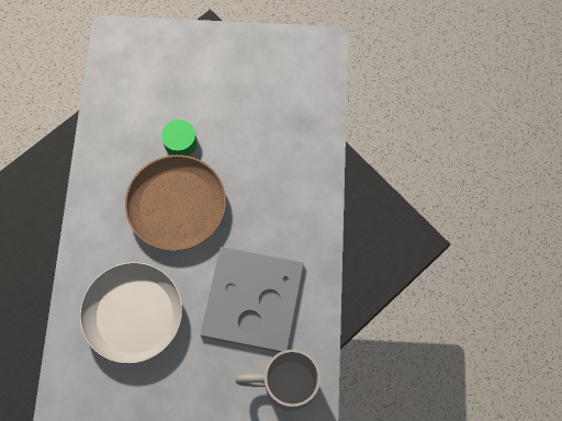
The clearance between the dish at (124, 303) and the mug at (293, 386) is 100 mm.
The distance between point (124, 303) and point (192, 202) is 167 mm.
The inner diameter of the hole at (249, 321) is 32 mm.
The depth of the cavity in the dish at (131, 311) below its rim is 25 mm.
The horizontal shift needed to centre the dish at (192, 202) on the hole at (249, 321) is 193 mm.
